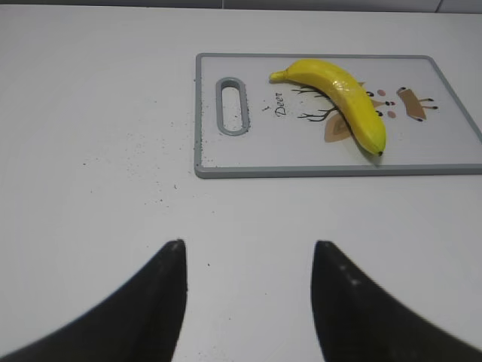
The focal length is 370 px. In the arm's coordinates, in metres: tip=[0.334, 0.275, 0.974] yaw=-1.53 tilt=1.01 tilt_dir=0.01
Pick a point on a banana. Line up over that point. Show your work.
Banana: pixel (317, 73)
Where the gripper would land: below the image
Gap right in the image ≈ 0.104 m
Gap up in the image ≈ 0.351 m
Image right, in the arm's axes = (cos(yaw), sin(yaw)) = (cos(-1.53), sin(-1.53)) = (0.041, -0.999)
Image up, in the arm's axes = (-sin(yaw), cos(yaw)) = (0.999, 0.041)
Move = gap right × image right + gap up × image up = 0.104 × (0.041, -0.999) + 0.351 × (0.999, 0.041) = (0.355, -0.090) m
Goal = tip + move = (0.334, 0.275) + (0.355, -0.090) = (0.689, 0.185) m
Length of the move = √(0.355² + (-0.090)²) = 0.366 m
Lined up before the move (within 0.02 m)? 0.366 ≥ 0.02, so no
